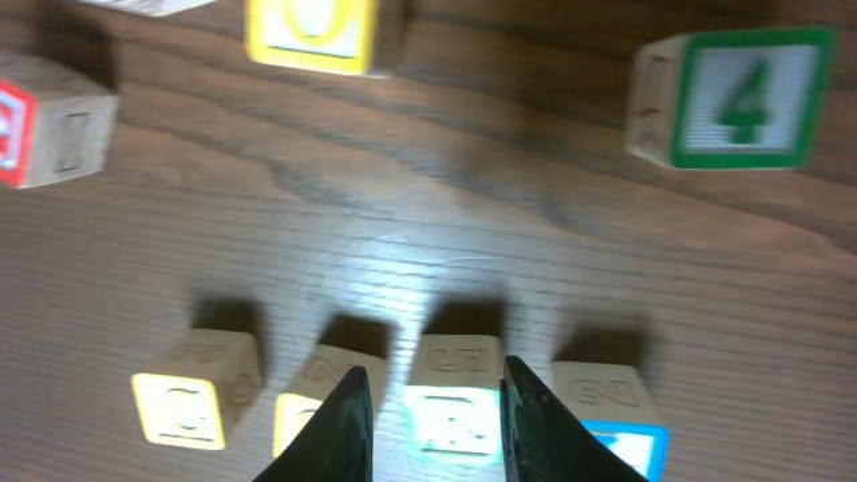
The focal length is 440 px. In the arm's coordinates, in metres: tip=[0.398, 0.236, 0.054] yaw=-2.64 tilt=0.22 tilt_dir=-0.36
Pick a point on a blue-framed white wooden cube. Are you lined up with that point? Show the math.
Blue-framed white wooden cube: pixel (599, 388)
Spot straight below the gripper: (449, 293)
Offset right in the picture ≈ 0.051 m
Offset up in the picture ≈ -0.024 m
Picture right, in the arm's axes = (cos(yaw), sin(yaw)) = (cos(-2.64), sin(-2.64)) = (-0.877, -0.481)
Picture up, in the arm's axes = (-sin(yaw), cos(yaw)) = (0.481, -0.877)
Move = offset right × picture right + offset up × picture up = 0.051 × (-0.877, -0.481) + (-0.024) × (0.481, -0.877) = (-0.056, -0.003) m
Goal = tip + move = (0.398, 0.236) + (-0.056, -0.003) = (0.342, 0.233) m
Length of the move = √((-0.056)² + (-0.003)²) = 0.056 m
Lined up (within 0.02 m)? 0.056 ≥ 0.02, so no
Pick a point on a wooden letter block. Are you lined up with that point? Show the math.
Wooden letter block: pixel (197, 387)
Spot straight below the gripper: (449, 293)
Offset right in the picture ≈ -0.081 m
Offset up in the picture ≈ -0.027 m
Picture right, in the arm's axes = (cos(yaw), sin(yaw)) = (cos(-2.64), sin(-2.64)) = (-0.877, -0.481)
Picture up, in the arm's axes = (-sin(yaw), cos(yaw)) = (0.481, -0.877)
Move = offset right × picture right + offset up × picture up = -0.081 × (-0.877, -0.481) + (-0.027) × (0.481, -0.877) = (0.058, 0.063) m
Goal = tip + move = (0.398, 0.236) + (0.058, 0.063) = (0.456, 0.299) m
Length of the move = √(0.058² + 0.063²) = 0.086 m
Lined up (within 0.02 m)? 0.086 ≥ 0.02, so no
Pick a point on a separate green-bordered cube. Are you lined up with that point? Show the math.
Separate green-bordered cube: pixel (727, 91)
Spot straight below the gripper: (449, 293)
Offset right in the picture ≈ 0.064 m
Offset up in the picture ≈ 0.065 m
Picture right, in the arm's axes = (cos(yaw), sin(yaw)) = (cos(-2.64), sin(-2.64)) = (-0.877, -0.481)
Picture up, in the arm's axes = (-sin(yaw), cos(yaw)) = (0.481, -0.877)
Move = offset right × picture right + offset up × picture up = 0.064 × (-0.877, -0.481) + 0.065 × (0.481, -0.877) = (-0.025, -0.088) m
Goal = tip + move = (0.398, 0.236) + (-0.025, -0.088) = (0.373, 0.148) m
Length of the move = √((-0.025)² + (-0.088)²) = 0.091 m
Lined up (within 0.02 m)? 0.091 ≥ 0.02, so no
